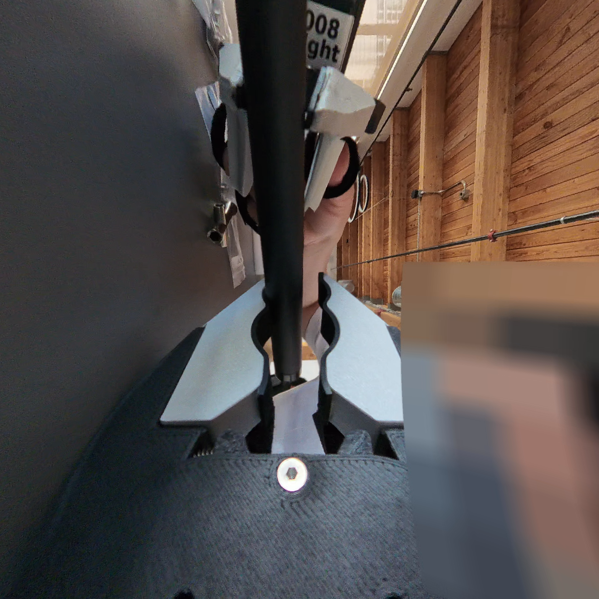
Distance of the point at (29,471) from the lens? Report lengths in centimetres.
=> 4.6 cm
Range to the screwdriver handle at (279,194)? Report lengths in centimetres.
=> 7.5 cm
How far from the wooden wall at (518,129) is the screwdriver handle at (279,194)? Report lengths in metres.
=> 3.780 m
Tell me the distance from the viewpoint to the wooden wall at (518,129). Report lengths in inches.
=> 101.6 in
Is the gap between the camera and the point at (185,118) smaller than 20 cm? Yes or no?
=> yes
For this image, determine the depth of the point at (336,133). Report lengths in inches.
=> 3.5 in
